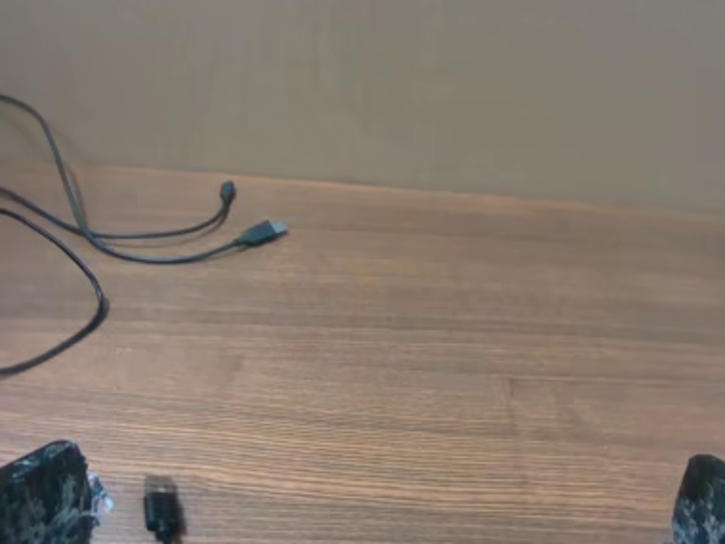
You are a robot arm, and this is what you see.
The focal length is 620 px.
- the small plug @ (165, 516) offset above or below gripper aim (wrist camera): 15.2 cm down
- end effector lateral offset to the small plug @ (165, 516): 10.1 cm to the left
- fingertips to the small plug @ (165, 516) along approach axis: 12.6 cm
